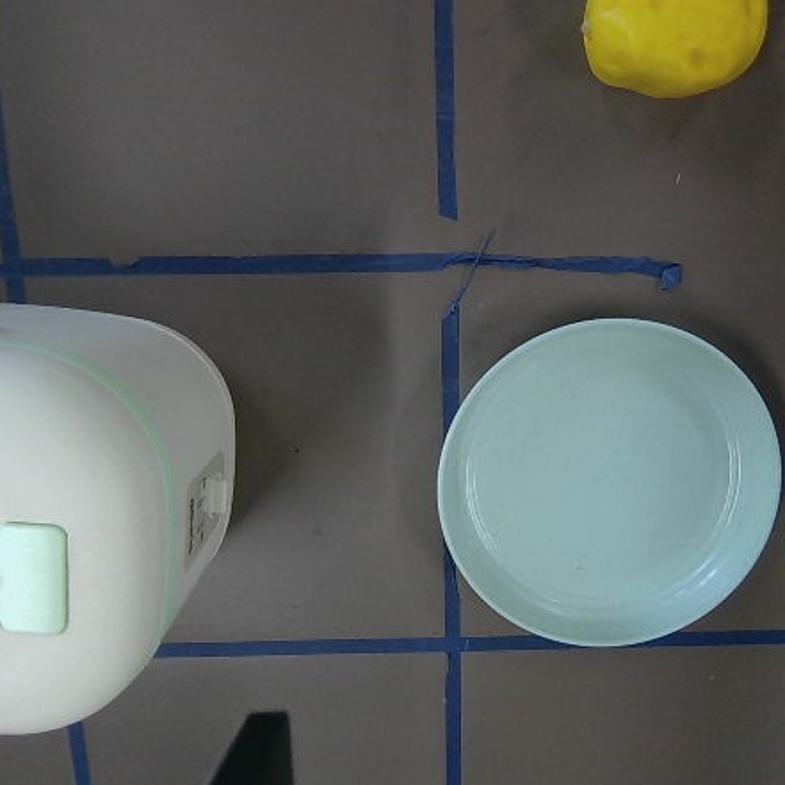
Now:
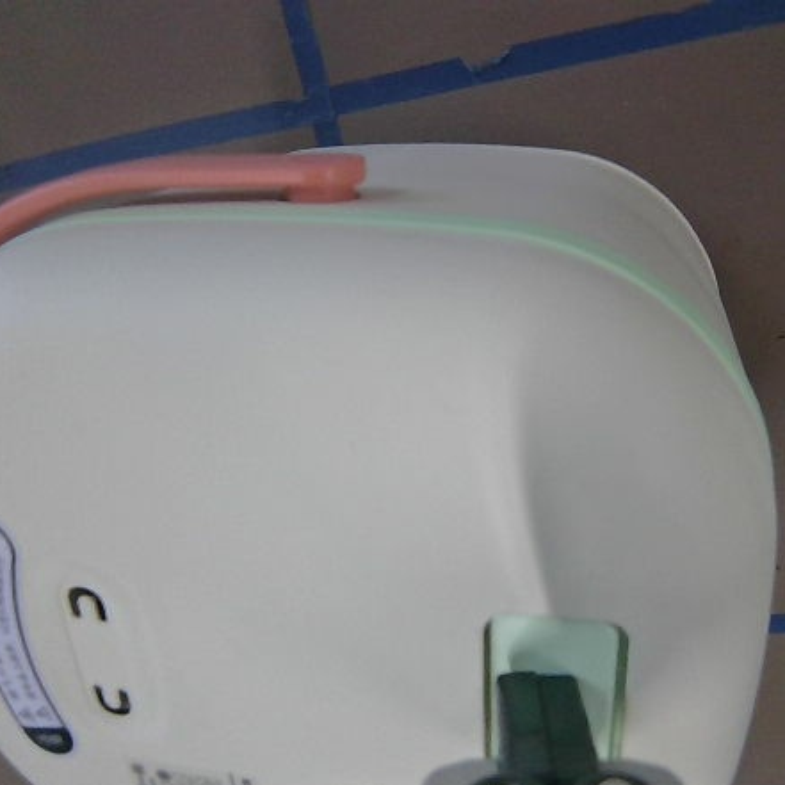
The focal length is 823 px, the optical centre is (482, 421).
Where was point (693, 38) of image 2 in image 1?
[246, 272]
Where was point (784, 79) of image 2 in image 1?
[296, 302]
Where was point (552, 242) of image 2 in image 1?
[75, 363]
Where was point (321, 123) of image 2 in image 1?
[12, 279]
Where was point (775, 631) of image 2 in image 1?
[295, 652]
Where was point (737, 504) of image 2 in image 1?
[152, 493]
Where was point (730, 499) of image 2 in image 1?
[148, 490]
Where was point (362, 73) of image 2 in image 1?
[43, 255]
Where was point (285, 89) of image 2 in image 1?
out of view
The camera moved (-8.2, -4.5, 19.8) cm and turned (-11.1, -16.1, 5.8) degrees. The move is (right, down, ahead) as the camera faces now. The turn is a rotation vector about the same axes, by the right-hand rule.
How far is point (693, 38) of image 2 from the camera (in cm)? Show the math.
Same point in image 1: (246, 272)
Lens distortion: small
Without the rotation = (246, 272) rotated by (11.1, 16.1, -5.8) degrees = (456, 123)
Shift in x = 456 - 693 = -237 px
Pixels from centre = 456 - 482 = -26 px
Depth = (focal length * move right - pixels from centre * move ahead) / shift = (823 * (-8.2) - (-26) * 19.8) / (-237) = (-6748.6 - (-514.8)) / (-237) = -6233.8 / (-237) = 26.3 cm
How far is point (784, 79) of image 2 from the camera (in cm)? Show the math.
Same point in image 1: (296, 302)
Lens distortion: small
Without the rotation = (296, 302) rotated by (11.1, 16.1, -5.8) degrees = (508, 145)
Shift in x = 508 - 784 = -276 px
Pixels from centre = 508 - 482 = 26 px
Depth = (focal length * move right - pixels from centre * move ahead) / shift = (823 * (-8.2) - 26 * 19.8) / (-276) = (-6748.6 - 514.8) / (-276) = -7263.4 / (-276) = 26.3 cm
